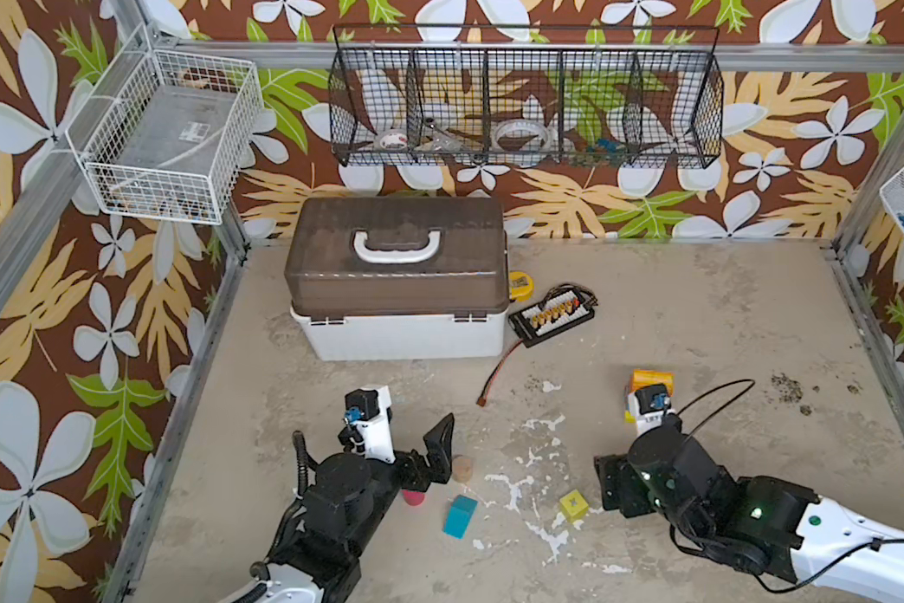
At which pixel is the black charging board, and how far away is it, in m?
(565, 306), 1.109 m
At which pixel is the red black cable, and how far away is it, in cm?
(484, 398), 101.0 cm
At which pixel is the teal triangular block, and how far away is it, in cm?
(457, 514), 88.3 cm
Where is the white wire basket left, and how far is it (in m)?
(166, 137), 0.870 m
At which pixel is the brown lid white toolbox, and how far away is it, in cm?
(405, 278), 89.0 cm
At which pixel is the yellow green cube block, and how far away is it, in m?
(573, 504), 0.877 m
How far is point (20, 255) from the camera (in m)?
0.670
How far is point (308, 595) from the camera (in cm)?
60.1
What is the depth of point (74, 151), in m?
0.740
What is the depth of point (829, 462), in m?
0.944
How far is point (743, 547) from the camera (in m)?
0.565
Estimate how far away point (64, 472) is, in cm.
78.4
